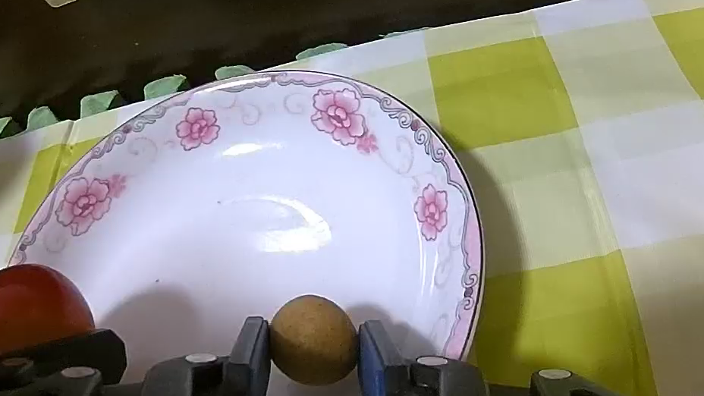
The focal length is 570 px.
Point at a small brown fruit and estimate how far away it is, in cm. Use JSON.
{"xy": [310, 340], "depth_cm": 13.5}
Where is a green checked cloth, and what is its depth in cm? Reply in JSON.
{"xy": [644, 160], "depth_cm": 18.3}
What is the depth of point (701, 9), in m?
0.206
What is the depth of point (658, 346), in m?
0.147
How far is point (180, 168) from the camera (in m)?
0.239
